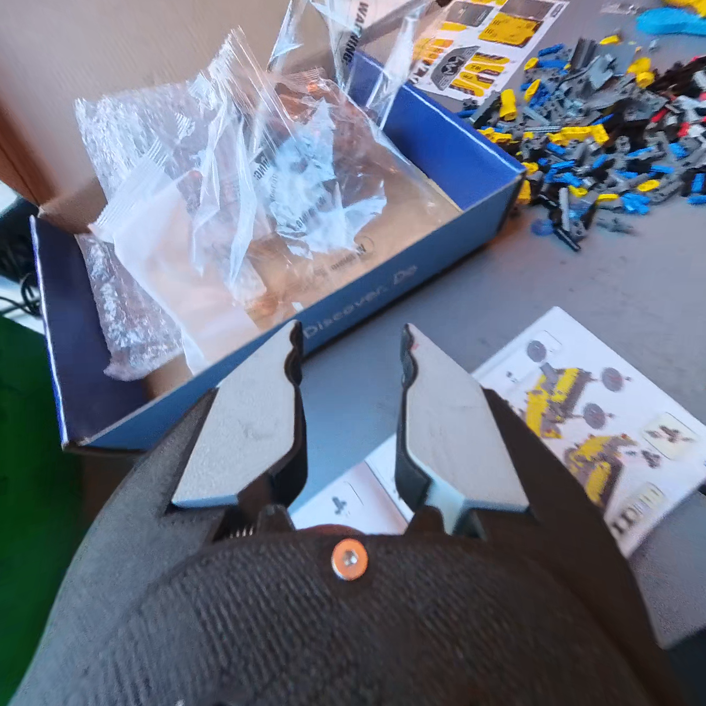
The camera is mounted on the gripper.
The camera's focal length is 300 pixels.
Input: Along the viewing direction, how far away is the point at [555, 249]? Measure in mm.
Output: roughly 238 millimetres
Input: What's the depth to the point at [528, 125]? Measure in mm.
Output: roughly 277 millimetres
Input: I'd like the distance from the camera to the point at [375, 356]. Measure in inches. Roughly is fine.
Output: roughly 9 inches
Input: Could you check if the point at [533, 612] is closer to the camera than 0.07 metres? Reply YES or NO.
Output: YES
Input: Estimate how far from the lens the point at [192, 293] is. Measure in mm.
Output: roughly 185 millimetres
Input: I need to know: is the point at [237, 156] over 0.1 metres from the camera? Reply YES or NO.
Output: YES
